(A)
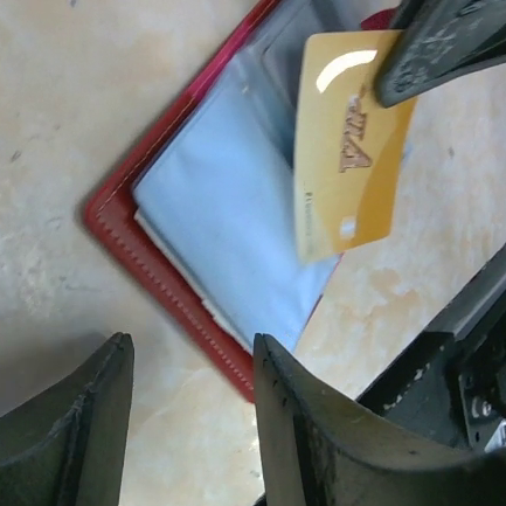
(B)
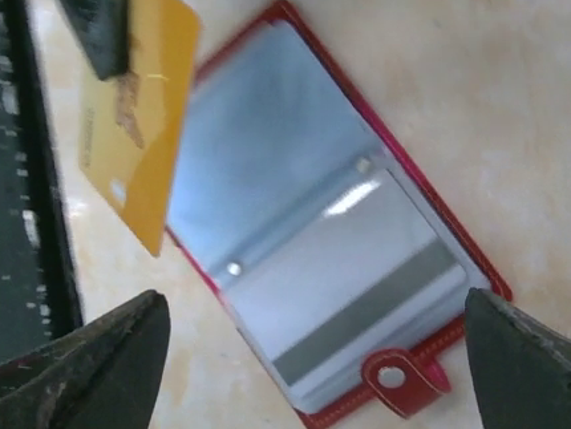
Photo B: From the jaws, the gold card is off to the left as seen in the photo.
